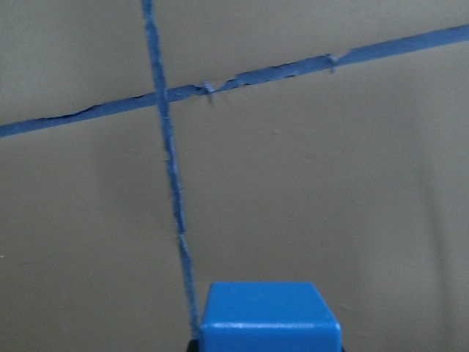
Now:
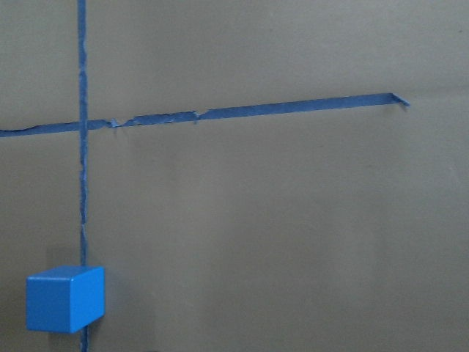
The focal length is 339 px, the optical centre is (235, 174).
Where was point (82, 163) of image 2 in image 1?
[167, 149]
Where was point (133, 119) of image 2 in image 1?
[235, 79]
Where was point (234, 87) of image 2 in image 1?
[388, 11]
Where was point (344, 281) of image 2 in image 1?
out of view
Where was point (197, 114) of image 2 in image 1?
[334, 58]
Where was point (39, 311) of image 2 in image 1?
out of view
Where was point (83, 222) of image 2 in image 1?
[180, 231]
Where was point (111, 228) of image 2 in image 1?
[222, 234]
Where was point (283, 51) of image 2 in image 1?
out of view
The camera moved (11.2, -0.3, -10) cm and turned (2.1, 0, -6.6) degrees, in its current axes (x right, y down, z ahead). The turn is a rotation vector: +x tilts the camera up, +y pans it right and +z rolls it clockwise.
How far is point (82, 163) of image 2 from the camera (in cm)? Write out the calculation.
Match in image 1: (167, 149)
Lens distortion: small
With the camera's turn undone = (167, 149) rotated by (-2.1, 0, 6.6) degrees = (170, 154)
Shift in x = 170 - 82 = 88 px
Pixels from centre = 170 - 235 = -65 px
Depth = (focal length * move right - pixels from centre * move ahead) / shift = (339 * 11.2 - (-65) * (-10)) / 88 = (3796.8 - 650) / 88 = 3146.8 / 88 = 35.8 cm
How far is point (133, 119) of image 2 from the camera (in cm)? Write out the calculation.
Match in image 1: (235, 79)
Lens distortion: small
With the camera's turn undone = (235, 79) rotated by (-2.1, 0, 6.6) degrees = (245, 93)
Shift in x = 245 - 133 = 112 px
Pixels from centre = 245 - 235 = 10 px
Depth = (focal length * move right - pixels from centre * move ahead) / shift = (339 * 11.2 - 10 * (-10)) / 112 = (3796.8 - (-100)) / 112 = 3896.8 / 112 = 34.8 cm
